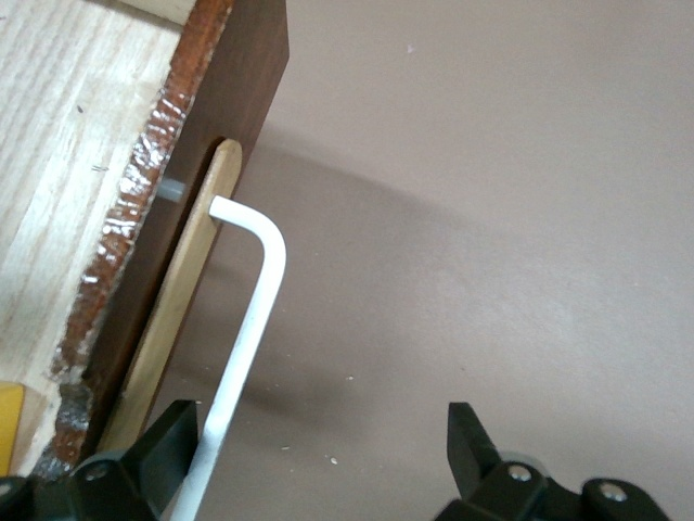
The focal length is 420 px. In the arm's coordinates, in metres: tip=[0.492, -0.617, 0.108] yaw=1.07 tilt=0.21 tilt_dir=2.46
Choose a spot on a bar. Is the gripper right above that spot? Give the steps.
Bar: at (248, 327)
Where the gripper would land: (329, 379)
Gap right in the image ≈ -0.023 m
Gap up in the image ≈ 0.039 m
Image right, in the arm's axes = (cos(yaw), sin(yaw)) = (cos(1.07), sin(1.07)) = (0.480, 0.877)
Image up, in the arm's axes = (-sin(yaw), cos(yaw)) = (-0.877, 0.480)
Move = gap right · image right + gap up · image up = -0.023 · (0.480, 0.877) + 0.039 · (-0.877, 0.480) = (-0.045, -0.001) m
Target = tip + move = (0.492, -0.617) + (-0.045, -0.001) = (0.447, -0.618) m
Length of the move = √((-0.045)² + (-0.001)²) = 0.045 m
Lined up (within 0.02 m)? 0.045 ≥ 0.02, so no
